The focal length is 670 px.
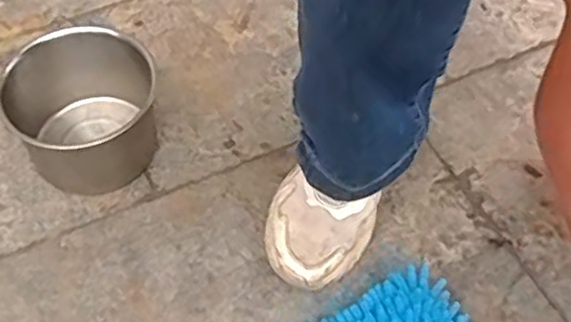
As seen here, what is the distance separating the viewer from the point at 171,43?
0.82m

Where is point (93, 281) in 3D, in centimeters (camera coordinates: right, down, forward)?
(-18.9, 11.9, 64.7)

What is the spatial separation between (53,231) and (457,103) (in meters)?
0.47

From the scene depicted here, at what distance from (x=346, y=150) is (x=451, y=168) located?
219 millimetres

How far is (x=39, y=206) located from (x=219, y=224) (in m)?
0.19

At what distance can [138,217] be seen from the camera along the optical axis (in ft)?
2.25

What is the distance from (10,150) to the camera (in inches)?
28.76

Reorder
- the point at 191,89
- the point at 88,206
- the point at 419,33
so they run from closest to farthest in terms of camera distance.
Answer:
1. the point at 419,33
2. the point at 88,206
3. the point at 191,89

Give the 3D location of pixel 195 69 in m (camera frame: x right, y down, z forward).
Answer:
(-0.109, -0.112, 0.805)

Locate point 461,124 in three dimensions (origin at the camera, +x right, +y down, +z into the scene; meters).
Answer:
(0.198, -0.041, 0.772)

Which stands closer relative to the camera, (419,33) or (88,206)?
(419,33)

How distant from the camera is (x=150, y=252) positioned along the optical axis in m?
0.67

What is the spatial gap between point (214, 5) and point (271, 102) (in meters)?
0.18

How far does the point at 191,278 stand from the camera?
653mm

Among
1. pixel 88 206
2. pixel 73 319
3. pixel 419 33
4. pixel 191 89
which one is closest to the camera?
pixel 419 33

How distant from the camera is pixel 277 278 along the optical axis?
659mm

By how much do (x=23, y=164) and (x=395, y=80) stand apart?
436mm

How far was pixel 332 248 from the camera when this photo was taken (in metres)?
0.62

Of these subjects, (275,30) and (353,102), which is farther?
(275,30)

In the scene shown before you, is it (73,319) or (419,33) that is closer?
(419,33)

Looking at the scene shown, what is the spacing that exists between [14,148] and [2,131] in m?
0.03

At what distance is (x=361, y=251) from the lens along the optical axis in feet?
2.18

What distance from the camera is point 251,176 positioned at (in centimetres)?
72.0
